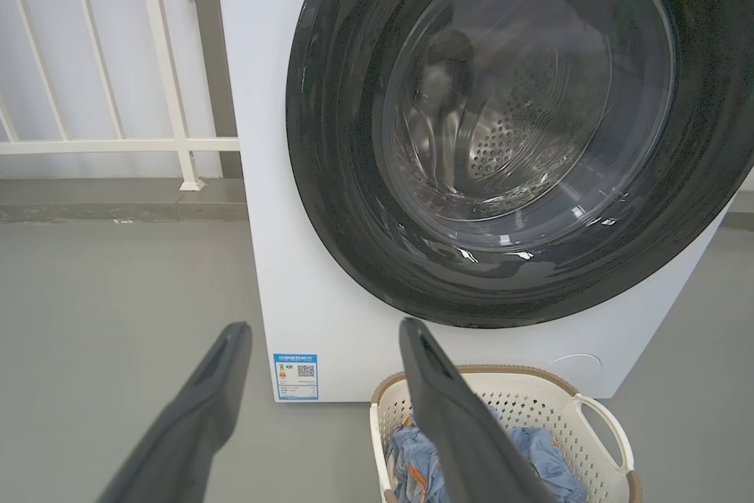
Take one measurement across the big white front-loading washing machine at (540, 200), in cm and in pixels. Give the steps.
Physical span ≈ 52.3 cm
Opposite edges: (247, 200), (729, 200)
Span in pixels = 729 - 247 = 482 px
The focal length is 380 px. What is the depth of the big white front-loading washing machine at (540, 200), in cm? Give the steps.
Distance from the camera = focal length · physical span / span in pixels = 380 · 52.3 / 482 = 41.2 cm
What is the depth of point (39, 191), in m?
1.241
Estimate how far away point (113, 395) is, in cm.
64.8
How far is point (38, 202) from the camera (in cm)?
117.2
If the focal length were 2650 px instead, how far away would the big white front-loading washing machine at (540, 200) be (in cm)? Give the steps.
Distance from the camera = focal length · physical span / span in pixels = 2650 · 52.3 / 482 = 287.5 cm
